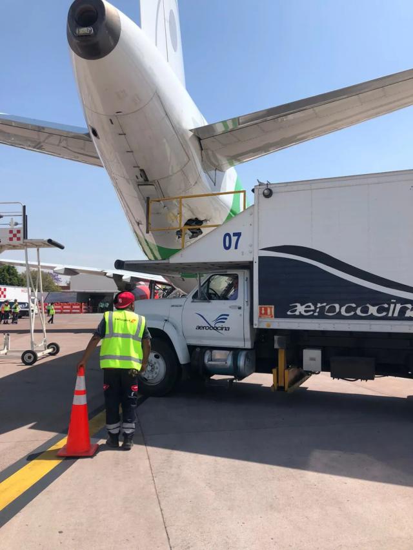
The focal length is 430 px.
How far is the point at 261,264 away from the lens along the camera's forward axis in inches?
252

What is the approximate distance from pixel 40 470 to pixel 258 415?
3.11 m

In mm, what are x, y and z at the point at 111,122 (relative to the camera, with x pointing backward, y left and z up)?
(-7238, 1603, 2582)

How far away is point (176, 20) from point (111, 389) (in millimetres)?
8951

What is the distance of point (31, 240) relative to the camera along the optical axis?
34.4ft

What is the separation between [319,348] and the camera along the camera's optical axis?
21.3 feet

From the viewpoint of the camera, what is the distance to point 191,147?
836 centimetres

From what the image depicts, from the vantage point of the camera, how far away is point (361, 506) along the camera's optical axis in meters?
3.45

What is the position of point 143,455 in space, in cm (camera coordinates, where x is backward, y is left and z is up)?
(-453, 67, -192)

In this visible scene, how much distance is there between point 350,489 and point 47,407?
4595 millimetres

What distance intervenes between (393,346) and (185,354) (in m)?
3.15

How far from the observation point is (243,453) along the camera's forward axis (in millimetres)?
4617

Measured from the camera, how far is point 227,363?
6738 mm

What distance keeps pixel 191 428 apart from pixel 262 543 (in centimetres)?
265

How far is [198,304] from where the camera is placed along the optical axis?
718 cm

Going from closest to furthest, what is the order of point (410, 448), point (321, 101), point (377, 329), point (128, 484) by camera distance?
point (128, 484) → point (410, 448) → point (377, 329) → point (321, 101)

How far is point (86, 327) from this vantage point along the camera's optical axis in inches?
994

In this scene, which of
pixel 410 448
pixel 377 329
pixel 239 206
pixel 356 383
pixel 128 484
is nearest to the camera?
pixel 128 484

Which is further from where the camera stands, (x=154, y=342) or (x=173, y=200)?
(x=173, y=200)

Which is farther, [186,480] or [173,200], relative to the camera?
[173,200]

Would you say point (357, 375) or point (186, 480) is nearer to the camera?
point (186, 480)

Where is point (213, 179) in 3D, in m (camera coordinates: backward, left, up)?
(-9.62, -0.15, 2.15)

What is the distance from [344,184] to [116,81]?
374 cm
